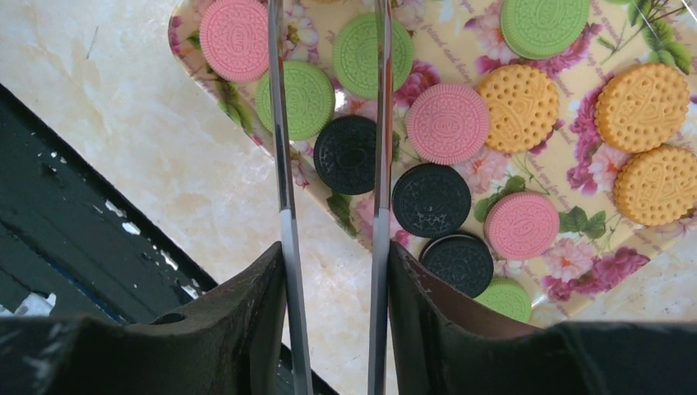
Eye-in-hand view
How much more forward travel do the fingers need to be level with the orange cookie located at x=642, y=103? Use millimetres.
85 mm

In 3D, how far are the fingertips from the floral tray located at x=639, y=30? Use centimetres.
20.7 cm

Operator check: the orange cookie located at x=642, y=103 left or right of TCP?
right

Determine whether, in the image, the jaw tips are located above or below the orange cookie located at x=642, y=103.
below

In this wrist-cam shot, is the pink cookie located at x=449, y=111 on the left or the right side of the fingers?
right

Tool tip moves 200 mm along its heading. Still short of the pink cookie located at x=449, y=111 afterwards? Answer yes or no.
no

